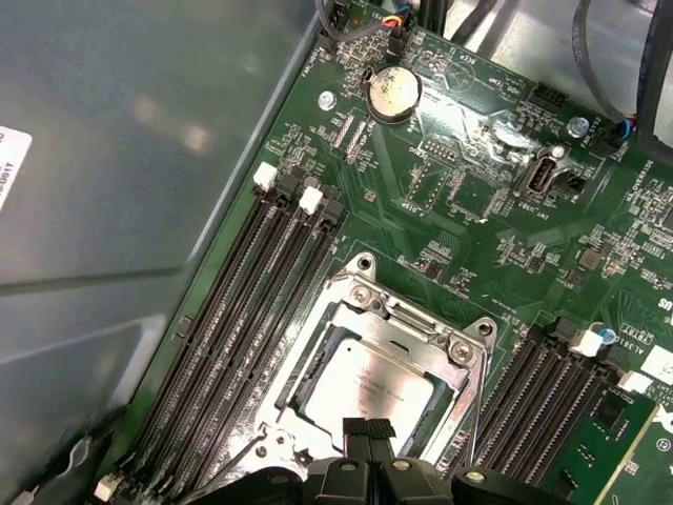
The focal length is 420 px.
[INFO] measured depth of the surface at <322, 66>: 17.4 cm
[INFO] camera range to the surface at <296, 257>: 17.4 cm
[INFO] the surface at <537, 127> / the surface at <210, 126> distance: 12.5 cm
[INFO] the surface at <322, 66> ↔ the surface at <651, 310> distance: 16.5 cm
